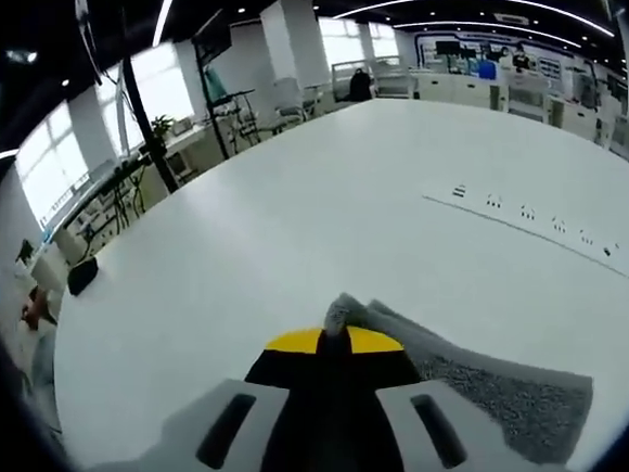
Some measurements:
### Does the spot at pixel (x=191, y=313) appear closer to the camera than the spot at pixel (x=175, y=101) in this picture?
yes

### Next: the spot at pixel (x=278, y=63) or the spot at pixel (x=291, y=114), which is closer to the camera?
the spot at pixel (x=291, y=114)

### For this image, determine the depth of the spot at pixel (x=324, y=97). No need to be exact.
2.6 meters

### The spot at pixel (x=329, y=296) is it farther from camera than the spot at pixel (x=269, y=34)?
no

